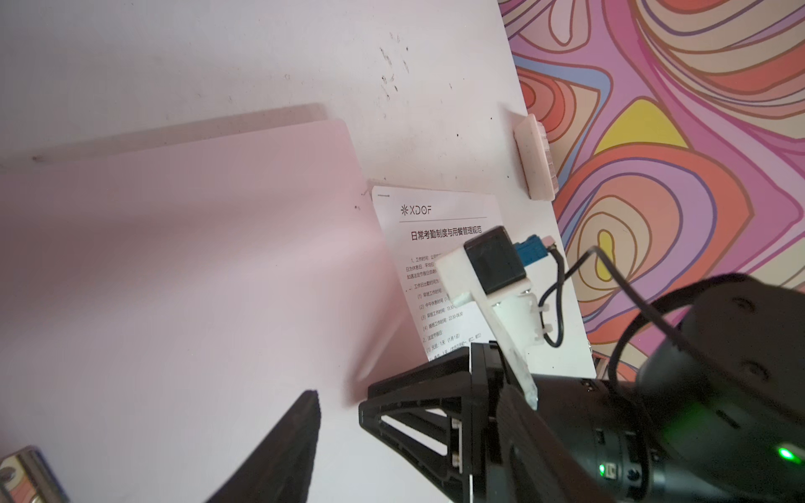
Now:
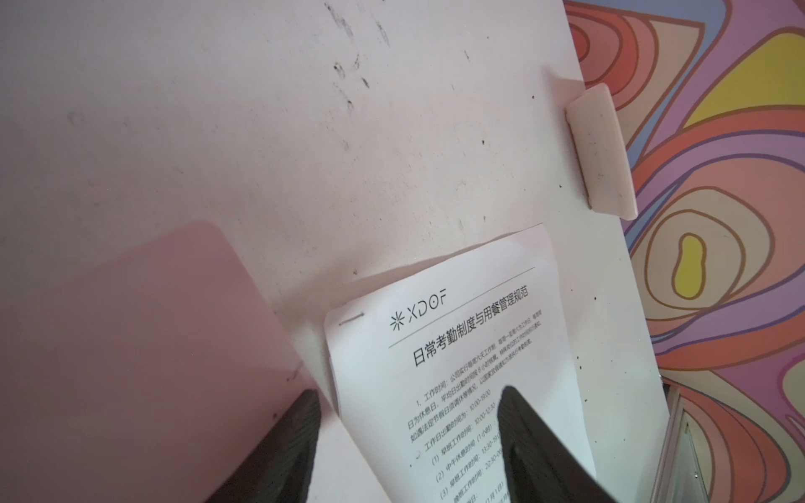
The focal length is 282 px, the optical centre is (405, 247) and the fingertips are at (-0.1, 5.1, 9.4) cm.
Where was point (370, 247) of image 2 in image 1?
[392, 169]
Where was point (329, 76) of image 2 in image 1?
[379, 81]
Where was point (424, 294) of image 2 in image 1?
[419, 203]
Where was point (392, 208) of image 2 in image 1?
[405, 154]
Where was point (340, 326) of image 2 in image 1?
[378, 196]
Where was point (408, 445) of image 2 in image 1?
[405, 279]
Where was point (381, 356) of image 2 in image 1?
[395, 224]
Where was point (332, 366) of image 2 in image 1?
[375, 212]
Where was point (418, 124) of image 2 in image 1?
[421, 115]
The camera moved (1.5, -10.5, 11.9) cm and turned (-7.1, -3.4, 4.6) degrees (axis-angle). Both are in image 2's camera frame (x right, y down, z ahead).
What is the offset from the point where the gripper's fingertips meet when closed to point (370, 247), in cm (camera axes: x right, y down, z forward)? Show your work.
In image 1: (392, 169)
Lens distortion: small, but non-square pixels can throw off triangulation
Estimated depth ≈ 14.7 cm
Right of the camera = (x − centre x) × depth / focal length = (370 − 405) × 14.7 / 282 = -1.8 cm
Down from the camera = (y − centre y) × depth / focal length = (247 − 247) × 14.7 / 282 = 0.0 cm
From the fingertips = (right, down, depth) − fingertips = (-1.8, 0.0, 14.7) − (-0.1, 5.1, 9.4) = (-1.7, -5.1, 5.3) cm
Would closing now pinch that exact spot? no
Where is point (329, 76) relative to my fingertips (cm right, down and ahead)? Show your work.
In image 1: (379, 81)
Lens distortion: small
Corrected for the turn = (379, 81) rotated by (7.1, 3.4, -4.6) degrees = (379, 33)
Shift in x = 379 − 329 = 50 px
Pixels from centre = 379 − 405 = -26 px
Depth = (focal length × move right − pixels from centre × move ahead) / shift = (282 × 1.5 − (-26) × 11.9) / 50 = (423 − (-309.4)) / 50 = 732.4 / 50 = 14.6 cm
Right of the camera ≈ -3.9 cm
Down from the camera ≈ -8.3 cm
From the fingertips = (right, down, depth) − fingertips = (-3.9, -8.3, 14.6) − (-0.1, 5.1, 9.4) = (-3.8, -13.4, 5.2) cm
Would closing now pinch that exact spot? no
